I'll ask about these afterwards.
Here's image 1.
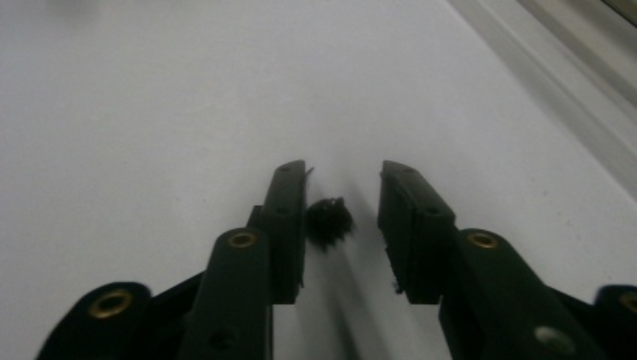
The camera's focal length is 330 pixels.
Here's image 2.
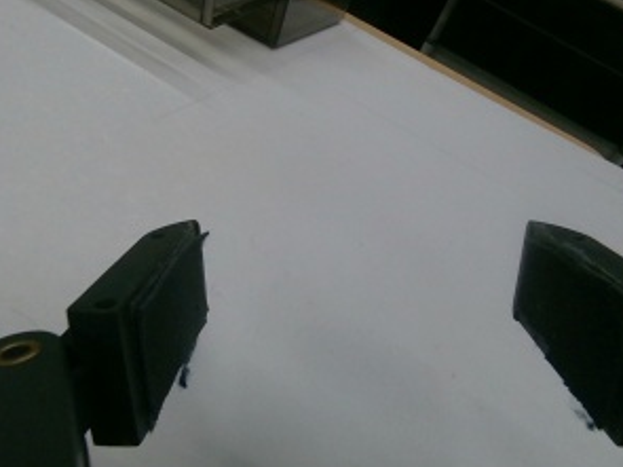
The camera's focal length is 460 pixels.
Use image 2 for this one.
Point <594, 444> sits 17cm from the camera.
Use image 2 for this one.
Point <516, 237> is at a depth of 26cm.
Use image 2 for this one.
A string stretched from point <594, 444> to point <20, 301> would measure 21cm.
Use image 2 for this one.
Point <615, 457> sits 17cm from the camera.
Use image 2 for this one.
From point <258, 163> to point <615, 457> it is 20cm.
